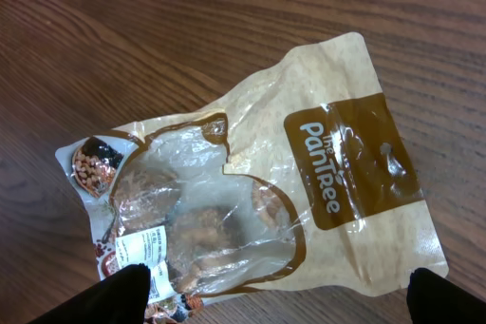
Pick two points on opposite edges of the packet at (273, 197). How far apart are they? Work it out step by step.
True size ≈ 21.7 cm
Opposite edges: (98, 262), (404, 149)
Size in the image = √((404 − 98)² + (262 − 149)²) = 326 px
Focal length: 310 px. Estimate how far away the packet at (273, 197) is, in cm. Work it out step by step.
Depth = focal length × true size ÷ size in the image = 310 × 21.7 ÷ 326 = 20.6 cm
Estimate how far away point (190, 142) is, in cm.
21.5
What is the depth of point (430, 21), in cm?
18.4
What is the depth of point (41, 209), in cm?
27.8
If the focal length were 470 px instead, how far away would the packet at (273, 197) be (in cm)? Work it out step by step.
Depth = focal length × true size ÷ size in the image = 470 × 21.7 ÷ 326 = 31.3 cm
